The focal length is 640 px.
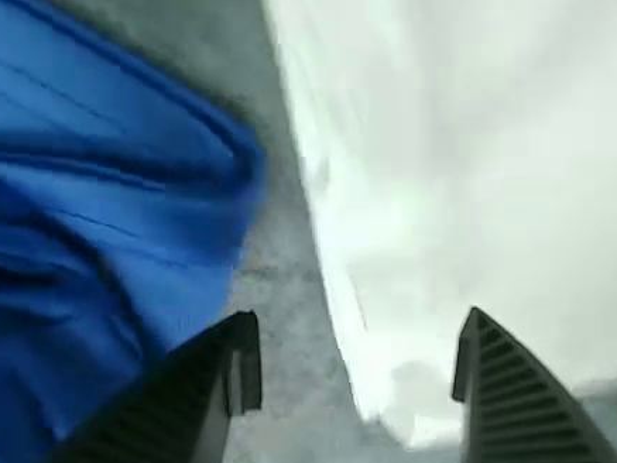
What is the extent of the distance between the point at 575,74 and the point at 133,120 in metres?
0.093

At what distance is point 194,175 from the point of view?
0.133 m

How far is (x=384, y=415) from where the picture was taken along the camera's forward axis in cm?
18.9

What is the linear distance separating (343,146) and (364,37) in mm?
24

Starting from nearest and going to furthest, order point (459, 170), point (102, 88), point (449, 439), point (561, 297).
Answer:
point (102, 88), point (459, 170), point (561, 297), point (449, 439)

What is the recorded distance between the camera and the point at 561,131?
144 millimetres

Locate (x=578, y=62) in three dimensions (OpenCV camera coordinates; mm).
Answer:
(57, -36, 136)

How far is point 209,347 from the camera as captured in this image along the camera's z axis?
119 mm

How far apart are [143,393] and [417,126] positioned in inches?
3.12

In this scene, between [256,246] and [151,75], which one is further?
[256,246]

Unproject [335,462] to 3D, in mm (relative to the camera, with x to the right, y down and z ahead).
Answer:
(8, 71, 198)

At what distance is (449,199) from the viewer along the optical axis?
0.151m

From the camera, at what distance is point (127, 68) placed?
122mm

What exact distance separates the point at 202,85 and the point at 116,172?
2.5 cm

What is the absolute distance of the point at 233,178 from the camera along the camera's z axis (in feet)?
0.446

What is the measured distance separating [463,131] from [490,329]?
0.148 ft

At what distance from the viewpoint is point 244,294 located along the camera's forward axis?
6.33 inches

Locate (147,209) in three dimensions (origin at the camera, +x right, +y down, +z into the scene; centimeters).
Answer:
(-3.3, -0.5, 13.2)

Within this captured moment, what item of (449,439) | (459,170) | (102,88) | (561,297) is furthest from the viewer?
(449,439)

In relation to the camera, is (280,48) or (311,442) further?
(311,442)

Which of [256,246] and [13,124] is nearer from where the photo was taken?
[13,124]

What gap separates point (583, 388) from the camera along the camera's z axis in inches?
7.56

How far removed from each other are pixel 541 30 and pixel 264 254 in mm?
78
